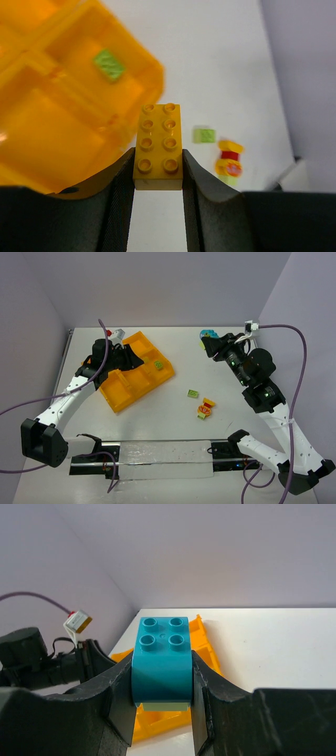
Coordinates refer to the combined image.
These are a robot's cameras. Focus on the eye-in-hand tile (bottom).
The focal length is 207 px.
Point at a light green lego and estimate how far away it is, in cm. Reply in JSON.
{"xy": [165, 706], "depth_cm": 11.1}
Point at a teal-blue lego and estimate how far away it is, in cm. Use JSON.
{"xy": [163, 656], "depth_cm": 11.0}
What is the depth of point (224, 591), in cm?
71.2
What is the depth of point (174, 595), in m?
0.851
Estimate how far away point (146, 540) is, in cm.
68.8
